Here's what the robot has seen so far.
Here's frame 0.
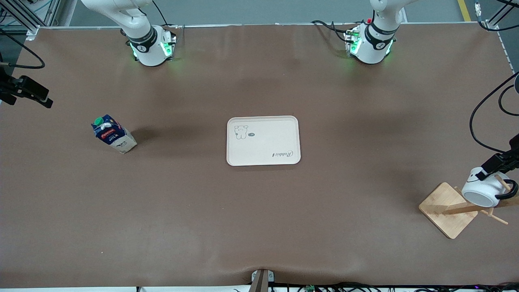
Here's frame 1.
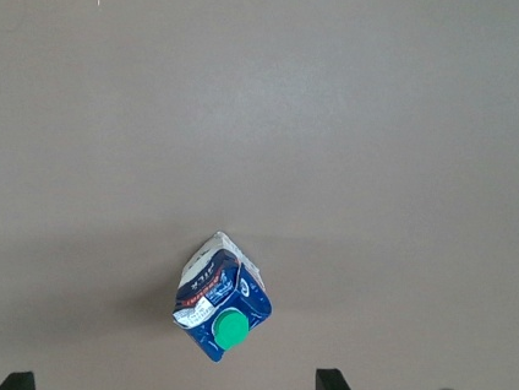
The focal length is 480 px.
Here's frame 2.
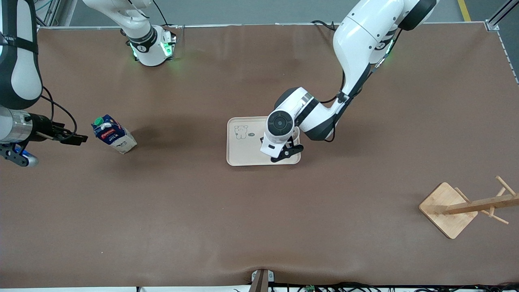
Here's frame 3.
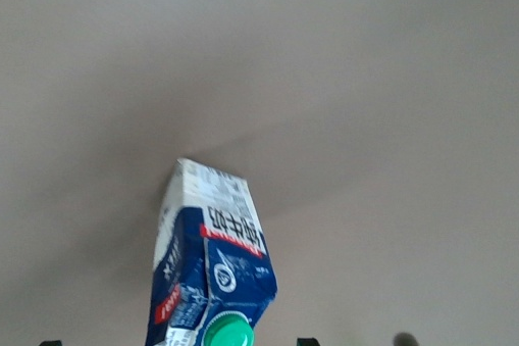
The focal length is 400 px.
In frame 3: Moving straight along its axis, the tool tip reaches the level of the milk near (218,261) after 4 inches.
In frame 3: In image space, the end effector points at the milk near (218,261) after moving up.
